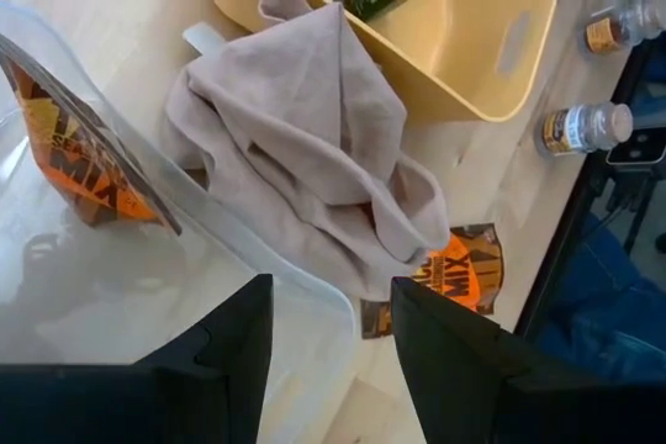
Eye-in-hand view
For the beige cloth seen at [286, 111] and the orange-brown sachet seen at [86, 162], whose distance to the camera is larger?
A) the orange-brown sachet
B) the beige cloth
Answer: B)
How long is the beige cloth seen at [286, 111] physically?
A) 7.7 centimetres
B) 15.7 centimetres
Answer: B)
